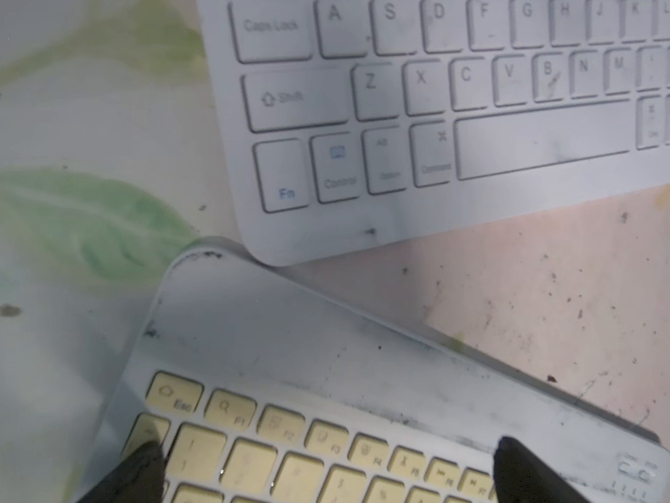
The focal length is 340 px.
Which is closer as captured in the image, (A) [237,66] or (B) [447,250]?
(A) [237,66]

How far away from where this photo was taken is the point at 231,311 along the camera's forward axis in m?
0.096

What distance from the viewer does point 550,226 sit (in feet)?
0.429

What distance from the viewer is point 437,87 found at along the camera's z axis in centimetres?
10.9

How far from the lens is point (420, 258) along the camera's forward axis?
115mm

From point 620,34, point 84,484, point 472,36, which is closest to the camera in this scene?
point 84,484

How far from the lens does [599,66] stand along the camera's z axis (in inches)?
5.05

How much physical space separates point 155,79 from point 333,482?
0.408 ft

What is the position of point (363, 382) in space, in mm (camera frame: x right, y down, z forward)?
(9, 40, 111)

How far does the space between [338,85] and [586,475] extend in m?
0.185

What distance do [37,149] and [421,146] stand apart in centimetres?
10.4

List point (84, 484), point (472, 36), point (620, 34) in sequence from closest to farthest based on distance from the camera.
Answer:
1. point (84, 484)
2. point (472, 36)
3. point (620, 34)

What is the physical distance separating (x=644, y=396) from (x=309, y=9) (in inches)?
8.29

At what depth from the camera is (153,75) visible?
85mm

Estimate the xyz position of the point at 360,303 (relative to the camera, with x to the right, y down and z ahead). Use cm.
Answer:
(0.8, 1.6, 11.0)

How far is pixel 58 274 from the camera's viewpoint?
0.273 feet

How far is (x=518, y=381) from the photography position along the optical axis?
13.3 centimetres

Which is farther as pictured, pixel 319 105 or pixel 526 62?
pixel 526 62

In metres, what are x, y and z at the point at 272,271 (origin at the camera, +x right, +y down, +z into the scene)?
(-0.019, 0.006, 0.099)

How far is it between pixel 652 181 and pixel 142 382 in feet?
0.671

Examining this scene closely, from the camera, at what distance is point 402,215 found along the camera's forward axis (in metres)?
0.110

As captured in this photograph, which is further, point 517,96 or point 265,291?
point 517,96

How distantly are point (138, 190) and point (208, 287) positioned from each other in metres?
0.030
